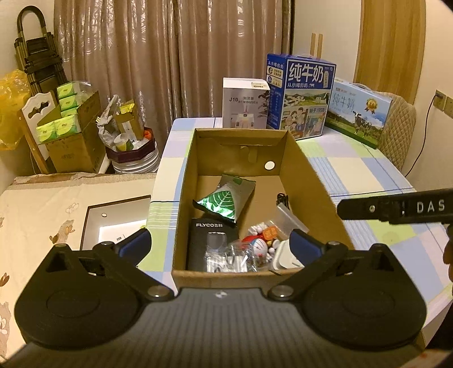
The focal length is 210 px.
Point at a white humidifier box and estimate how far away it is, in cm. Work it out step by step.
Pixel: (245, 102)
Endpoints: (222, 102), (268, 104)
Size in pixels = √((268 - 222)² + (104 - 102)²) = 46 px
Real size ≈ 13.2 cm
Depth = focal length · real size / size in pixels = 210 · 13.2 / 46 = 60.3 cm
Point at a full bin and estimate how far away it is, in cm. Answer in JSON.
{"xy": [133, 153], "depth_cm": 107.5}
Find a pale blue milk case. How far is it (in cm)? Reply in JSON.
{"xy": [359, 113], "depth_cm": 65.5}
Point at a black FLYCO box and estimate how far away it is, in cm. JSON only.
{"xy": [204, 241], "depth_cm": 32.3}
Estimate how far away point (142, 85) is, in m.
1.461
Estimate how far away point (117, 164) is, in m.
1.109
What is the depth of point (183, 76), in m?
1.419
